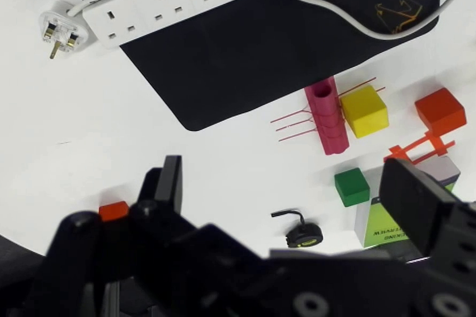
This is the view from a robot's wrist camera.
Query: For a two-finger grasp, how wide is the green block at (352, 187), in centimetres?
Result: Just about 5.8 cm.
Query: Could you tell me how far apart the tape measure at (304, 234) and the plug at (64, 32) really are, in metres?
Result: approx 0.689 m
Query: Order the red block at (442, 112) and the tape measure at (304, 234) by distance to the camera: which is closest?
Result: It looks like the red block is nearer.
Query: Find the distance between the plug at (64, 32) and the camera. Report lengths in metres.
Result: It's roughly 0.381 m from the lens.
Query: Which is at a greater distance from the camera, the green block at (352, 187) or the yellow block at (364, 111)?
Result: Looks like the green block.
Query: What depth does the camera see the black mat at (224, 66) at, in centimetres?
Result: It's 47.5 cm away.
